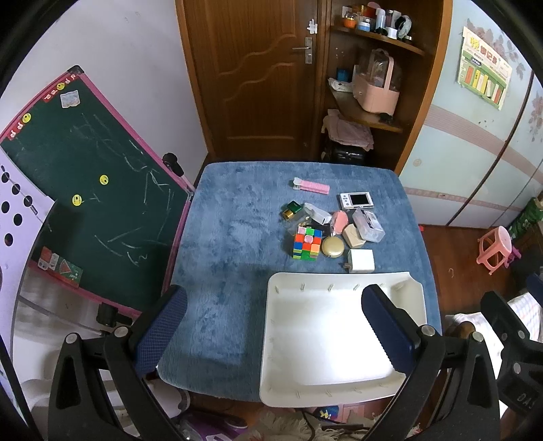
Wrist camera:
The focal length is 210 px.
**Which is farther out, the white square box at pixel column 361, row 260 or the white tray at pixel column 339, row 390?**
white square box

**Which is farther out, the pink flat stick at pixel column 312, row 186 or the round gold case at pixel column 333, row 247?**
pink flat stick

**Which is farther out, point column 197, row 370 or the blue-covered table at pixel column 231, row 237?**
blue-covered table at pixel column 231, row 237

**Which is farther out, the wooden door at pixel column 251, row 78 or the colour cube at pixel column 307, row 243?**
wooden door

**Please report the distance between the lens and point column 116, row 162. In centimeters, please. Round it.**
45

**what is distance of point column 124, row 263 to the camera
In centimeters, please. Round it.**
45

